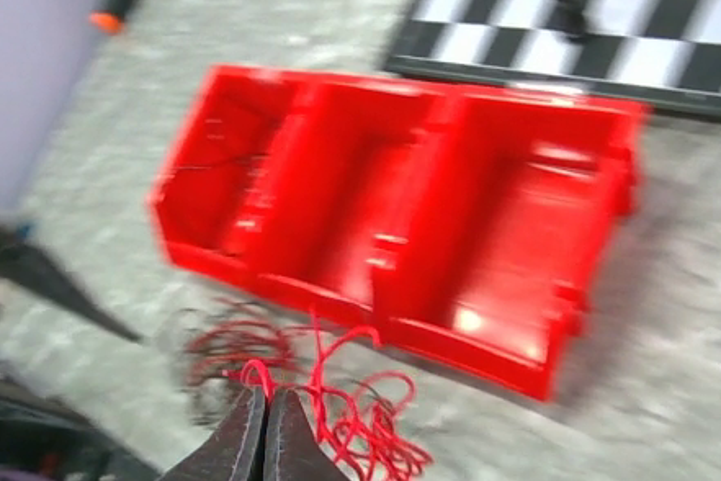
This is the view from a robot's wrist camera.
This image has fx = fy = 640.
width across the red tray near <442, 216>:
0.179 m
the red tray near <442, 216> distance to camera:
0.449 m
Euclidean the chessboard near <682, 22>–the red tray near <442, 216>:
0.206 m
